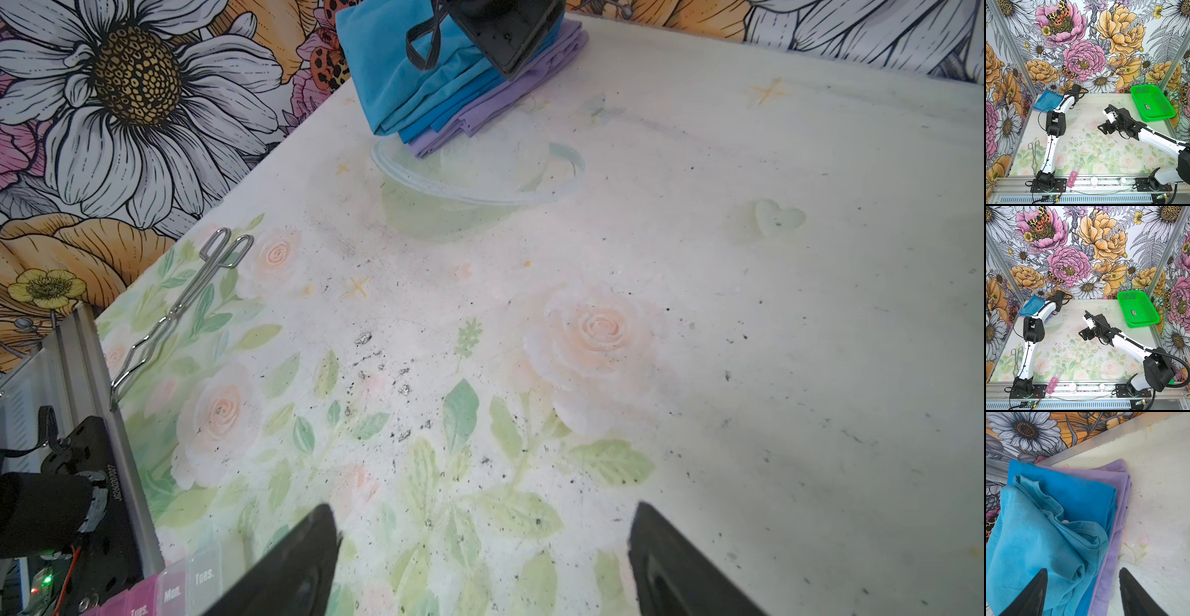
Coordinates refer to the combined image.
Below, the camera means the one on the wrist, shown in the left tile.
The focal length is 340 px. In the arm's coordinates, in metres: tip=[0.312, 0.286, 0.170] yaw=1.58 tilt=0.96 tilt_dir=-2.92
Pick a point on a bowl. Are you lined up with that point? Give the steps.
Bowl: at (474, 175)
Going straight down, the gripper lands at: (547, 513)
Gap right in the picture ≈ -0.051 m
Gap up in the picture ≈ 0.306 m
Picture right, in the arm's axes = (cos(yaw), sin(yaw)) = (cos(1.58), sin(1.58)) = (-0.009, 1.000)
Picture up, in the arm's axes = (-sin(yaw), cos(yaw)) = (-1.000, -0.009)
Move = gap right × picture right + gap up × picture up = -0.051 × (-0.009, 1.000) + 0.306 × (-1.000, -0.009) = (-0.306, -0.054) m
Target = tip + move = (0.312, 0.286) + (-0.306, -0.054) = (0.006, 0.232) m
Distance to move = √((-0.306)² + (-0.054)²) = 0.311 m
Lined up (within 0.02 m)? 0.311 ≥ 0.02, so no
